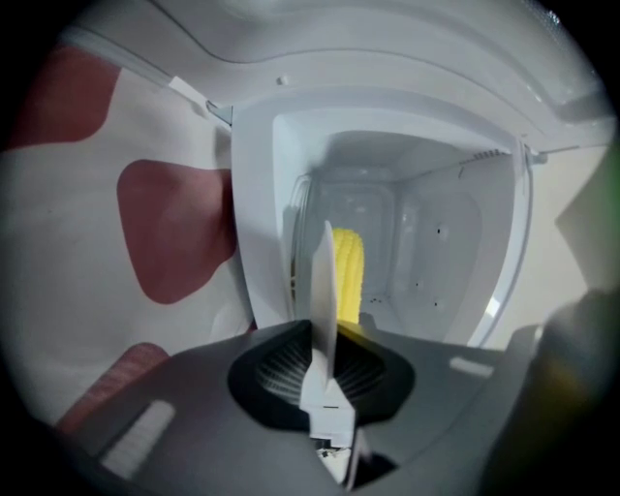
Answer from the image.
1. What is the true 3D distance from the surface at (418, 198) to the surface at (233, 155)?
28.0 centimeters
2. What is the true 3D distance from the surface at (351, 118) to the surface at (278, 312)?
13.9 centimeters
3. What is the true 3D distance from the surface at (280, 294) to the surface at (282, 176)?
8.0 centimeters
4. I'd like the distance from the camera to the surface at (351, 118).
7.0 centimeters
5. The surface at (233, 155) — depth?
7.3 centimeters
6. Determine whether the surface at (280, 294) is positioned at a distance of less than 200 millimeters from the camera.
yes
